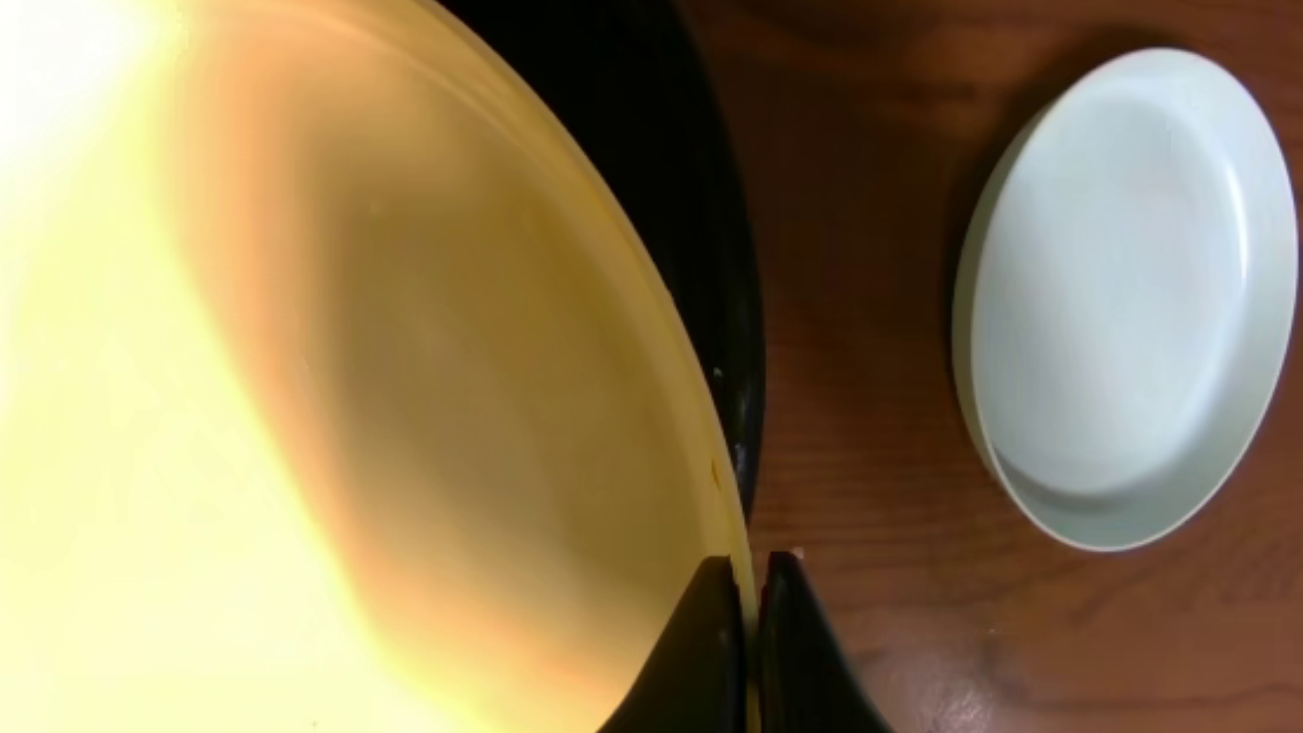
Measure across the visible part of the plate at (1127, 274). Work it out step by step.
True size ~ 18.6 cm
Edges: (1083, 548), (1166, 50)
Size in the image = sqrt((1166 - 1083)**2 + (548 - 50)**2) = 505 px
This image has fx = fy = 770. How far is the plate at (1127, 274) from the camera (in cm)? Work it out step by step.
Distance from the camera = focal length * true size / size in the image = 770 * 18.6 / 505 = 28.4 cm
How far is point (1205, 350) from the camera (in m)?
0.33
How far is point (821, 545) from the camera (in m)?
0.25
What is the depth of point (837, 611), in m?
0.26
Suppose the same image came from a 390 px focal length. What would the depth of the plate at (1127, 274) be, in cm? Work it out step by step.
Distance from the camera = focal length * true size / size in the image = 390 * 18.6 / 505 = 14.4 cm
